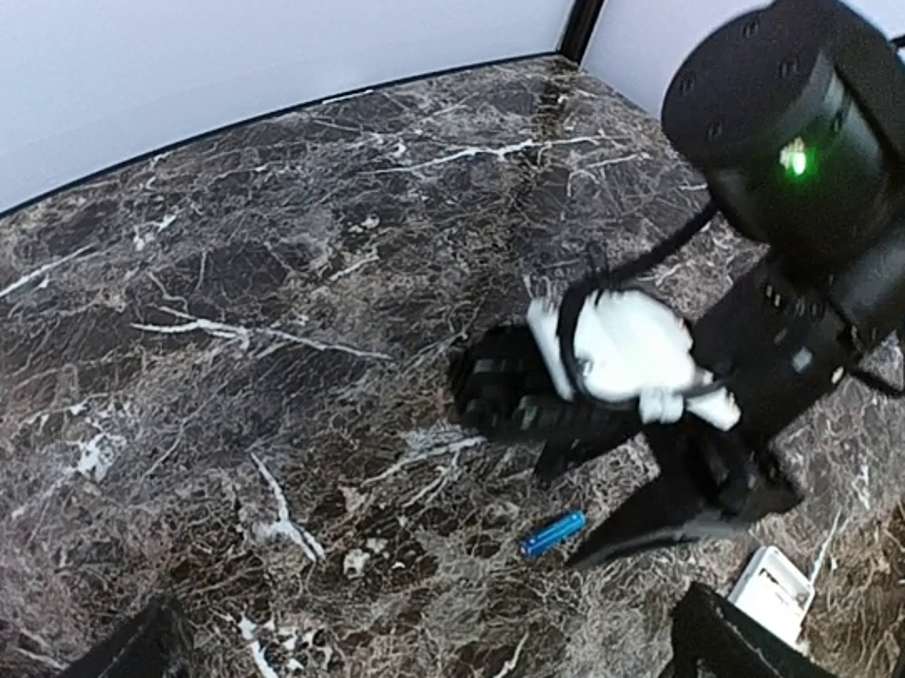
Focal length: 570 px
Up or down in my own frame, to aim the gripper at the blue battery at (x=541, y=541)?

Down.

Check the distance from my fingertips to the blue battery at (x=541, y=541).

Approx. 0.225 m.

